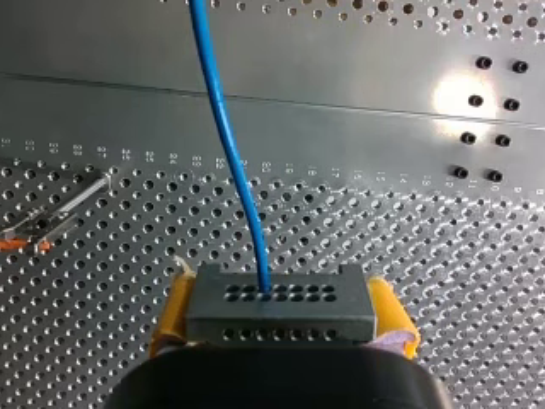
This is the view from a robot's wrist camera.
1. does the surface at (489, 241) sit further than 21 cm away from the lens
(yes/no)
Yes
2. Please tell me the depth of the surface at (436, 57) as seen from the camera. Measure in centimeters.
41.8 cm
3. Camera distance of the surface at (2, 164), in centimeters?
43.9 cm
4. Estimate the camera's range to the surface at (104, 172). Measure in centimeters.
44.1 cm
